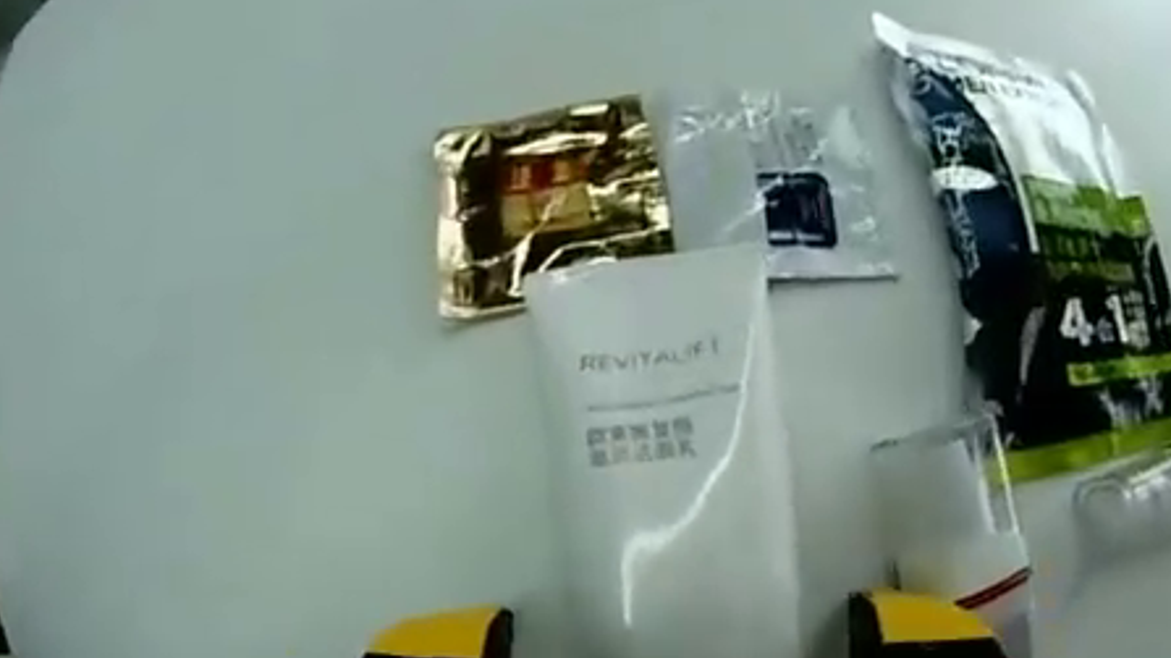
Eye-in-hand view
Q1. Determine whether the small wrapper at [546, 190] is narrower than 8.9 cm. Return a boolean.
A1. True

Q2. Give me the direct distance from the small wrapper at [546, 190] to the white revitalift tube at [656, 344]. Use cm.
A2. About 5.6 cm.

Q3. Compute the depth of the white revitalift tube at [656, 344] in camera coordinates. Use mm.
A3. About 134 mm.

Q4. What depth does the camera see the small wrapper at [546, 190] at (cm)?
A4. About 15.0 cm.

